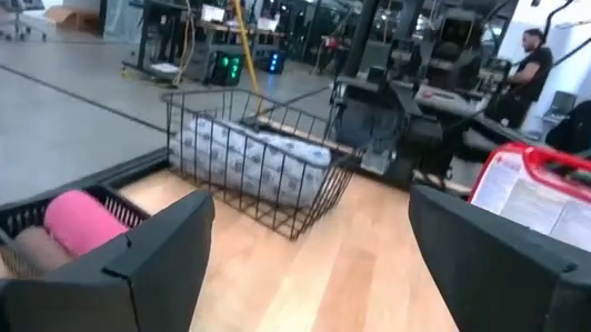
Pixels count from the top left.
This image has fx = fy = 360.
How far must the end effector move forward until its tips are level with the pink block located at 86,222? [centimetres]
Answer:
16.1 cm.
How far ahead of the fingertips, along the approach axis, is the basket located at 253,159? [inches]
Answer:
15.3 in.
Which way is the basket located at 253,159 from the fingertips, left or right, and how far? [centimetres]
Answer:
Left 5.0 cm.
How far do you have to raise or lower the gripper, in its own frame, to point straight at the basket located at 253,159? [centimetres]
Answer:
Down 15.5 cm.
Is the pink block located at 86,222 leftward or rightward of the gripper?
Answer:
Left.
